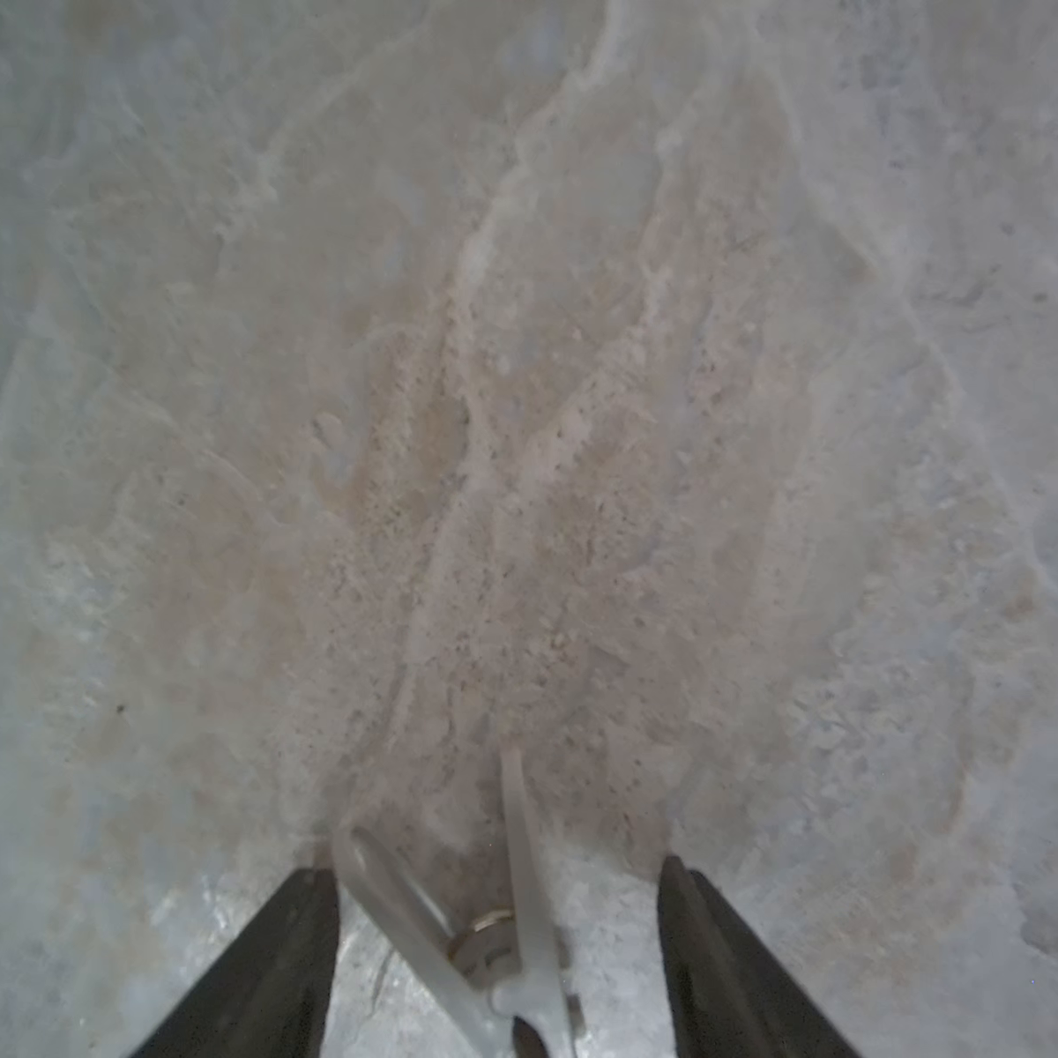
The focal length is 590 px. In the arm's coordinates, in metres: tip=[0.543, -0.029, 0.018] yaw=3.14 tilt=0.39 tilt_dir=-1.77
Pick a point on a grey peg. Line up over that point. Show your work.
Grey peg: pixel (525, 880)
Spot straight below the gripper: (505, 883)
Offset right in the image ≈ 0.004 m
Offset up in the image ≈ 0.000 m
Image right, in the arm's axes = (cos(yaw), sin(yaw)) = (cos(3.14), sin(3.14)) = (-1.000, 0.002)
Image up, in the arm's axes = (-sin(yaw), cos(yaw)) = (-0.002, -1.000)
Move = offset right * image right + offset up * image up = 0.004 * (-1.000, 0.002) + 0.000 * (-0.002, -1.000) = (-0.004, 0.000) m
New position = tip + move = (0.543, -0.029) + (-0.004, 0.000) = (0.539, -0.029) m
Length of the move = sqrt((-0.004)^2 + 0.000^2) = 0.004 m
Lined up already (within 0.02 m)? 0.004 < 0.02, so yes
